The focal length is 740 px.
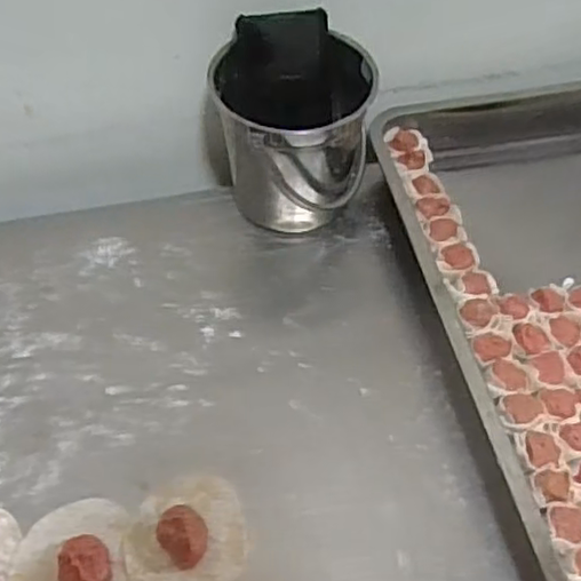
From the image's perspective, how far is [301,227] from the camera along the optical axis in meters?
0.684

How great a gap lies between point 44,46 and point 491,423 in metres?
0.854

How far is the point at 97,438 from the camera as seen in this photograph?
0.554 metres

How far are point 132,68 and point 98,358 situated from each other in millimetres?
629

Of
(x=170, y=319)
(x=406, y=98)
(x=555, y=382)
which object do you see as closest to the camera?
(x=555, y=382)

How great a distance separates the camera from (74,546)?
488 mm

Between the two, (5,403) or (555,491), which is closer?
(555,491)

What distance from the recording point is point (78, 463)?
0.543 metres

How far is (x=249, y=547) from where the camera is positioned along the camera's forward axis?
19.78 inches

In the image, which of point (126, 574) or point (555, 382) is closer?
point (126, 574)

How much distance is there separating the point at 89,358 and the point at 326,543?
0.236 metres

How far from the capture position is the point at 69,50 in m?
1.076

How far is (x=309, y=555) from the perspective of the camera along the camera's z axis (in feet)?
1.643

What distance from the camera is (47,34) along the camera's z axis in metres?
1.059

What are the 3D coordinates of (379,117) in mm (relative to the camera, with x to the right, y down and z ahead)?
(83, -161, 693)

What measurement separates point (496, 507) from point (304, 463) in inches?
5.53

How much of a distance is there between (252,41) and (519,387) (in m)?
0.351

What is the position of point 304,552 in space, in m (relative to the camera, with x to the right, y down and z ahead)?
(0.010, 0.179, 0.502)

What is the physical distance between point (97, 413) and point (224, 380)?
99mm

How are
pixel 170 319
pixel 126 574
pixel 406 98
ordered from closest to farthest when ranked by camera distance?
pixel 126 574
pixel 170 319
pixel 406 98

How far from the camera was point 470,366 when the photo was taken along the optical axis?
0.536m

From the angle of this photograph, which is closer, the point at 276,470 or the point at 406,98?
the point at 276,470

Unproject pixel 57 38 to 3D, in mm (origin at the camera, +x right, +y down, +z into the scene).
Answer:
(-329, -357, 1065)
